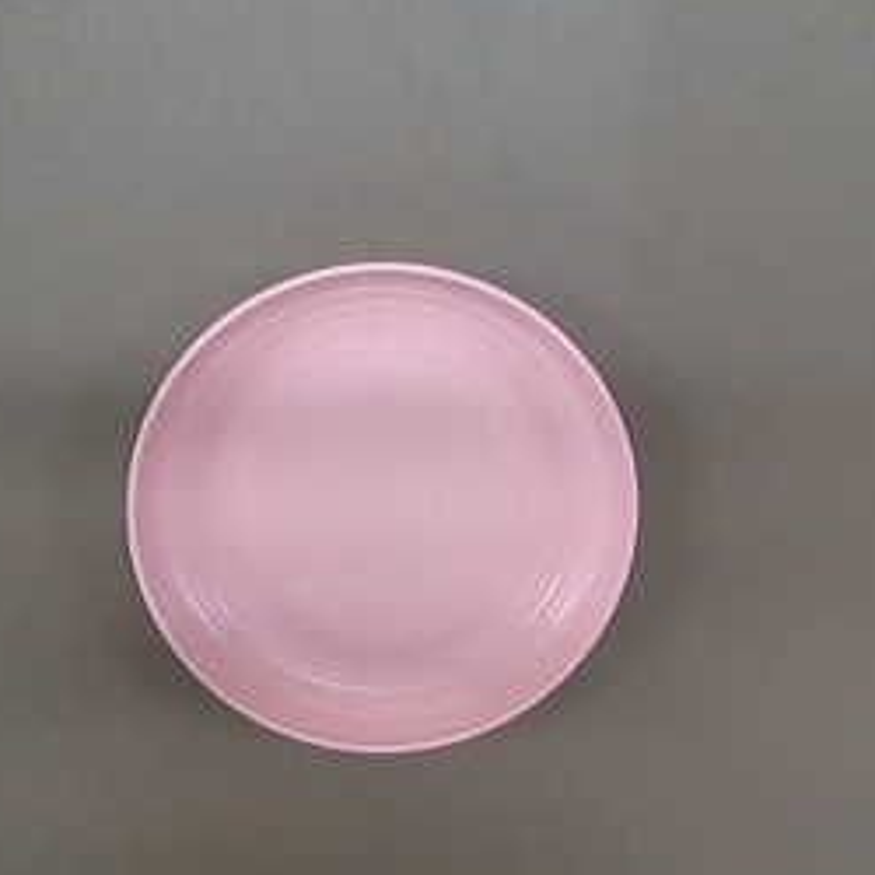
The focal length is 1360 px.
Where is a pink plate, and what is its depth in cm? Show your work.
Position in the image: (383, 474)
Opposite edges: (131, 507), (635, 507)
Size in the image = 635 − 131 = 504 px
Actual size ≈ 19.8 cm
Depth = focal length × actual size ÷ size in the image = 1360 × 19.8 ÷ 504 = 53.4 cm
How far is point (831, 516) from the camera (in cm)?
56.2
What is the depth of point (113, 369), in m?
0.532
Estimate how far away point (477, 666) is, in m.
0.568
